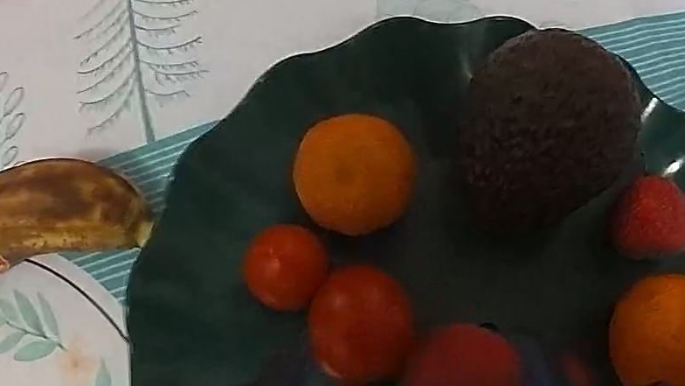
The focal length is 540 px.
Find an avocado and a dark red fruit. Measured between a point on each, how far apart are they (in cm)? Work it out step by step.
Avocado: pixel (548, 132), depth ≈ 15.7 cm
Dark red fruit: pixel (460, 382), depth ≈ 14.6 cm
Gap across the image ≈ 7.7 cm
Depth gap = 15.7 − 14.6 = 1.1 cm
Distance = √(gap across the image² + depth gap²) = √(7.7² + 1.1²) = 7.8 cm
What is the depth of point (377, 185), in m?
0.169
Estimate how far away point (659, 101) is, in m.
0.202
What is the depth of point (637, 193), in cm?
18.0
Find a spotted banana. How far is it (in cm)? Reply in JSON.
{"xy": [16, 228], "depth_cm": 15.6}
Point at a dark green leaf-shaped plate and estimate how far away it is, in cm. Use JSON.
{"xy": [200, 175], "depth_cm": 17.4}
